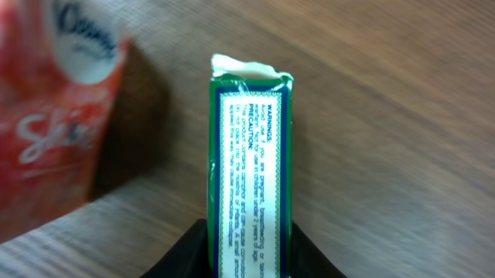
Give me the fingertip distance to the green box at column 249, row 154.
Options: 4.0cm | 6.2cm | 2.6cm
4.0cm
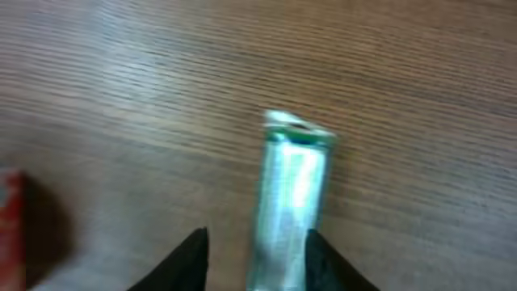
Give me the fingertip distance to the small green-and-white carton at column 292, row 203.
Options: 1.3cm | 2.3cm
2.3cm
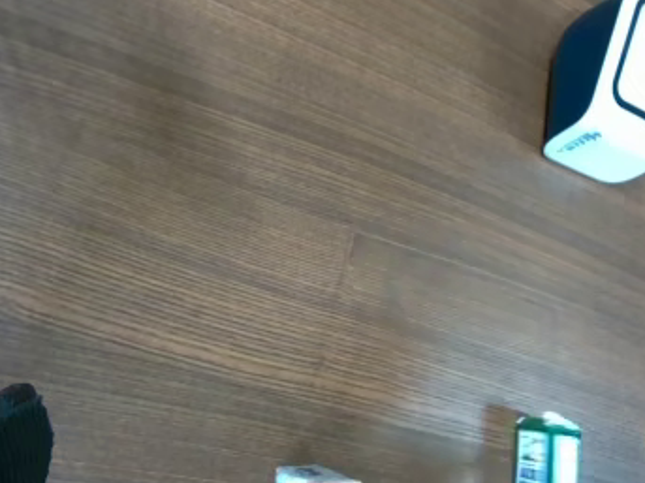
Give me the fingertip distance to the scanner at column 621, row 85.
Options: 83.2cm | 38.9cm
38.9cm
